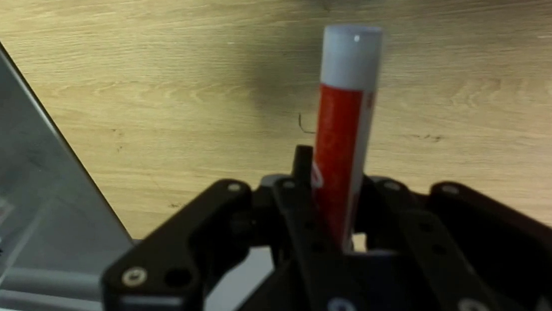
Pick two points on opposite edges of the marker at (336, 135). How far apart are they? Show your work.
Real size ≈ 1.7 cm
Edges: (316, 133), (368, 139)
Size in pixels = √((368 − 316)² + (139 − 133)²) = 52 px
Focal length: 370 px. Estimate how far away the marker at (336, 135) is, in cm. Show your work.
Depth = focal length × real size ÷ size in pixels = 370 × 1.7 ÷ 52 = 12.1 cm
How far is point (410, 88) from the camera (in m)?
0.313
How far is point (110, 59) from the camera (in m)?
0.339
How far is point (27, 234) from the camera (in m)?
0.648
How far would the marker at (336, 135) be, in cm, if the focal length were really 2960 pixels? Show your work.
Depth = focal length × real size ÷ size in pixels = 2960 × 1.7 ÷ 52 = 96.8 cm
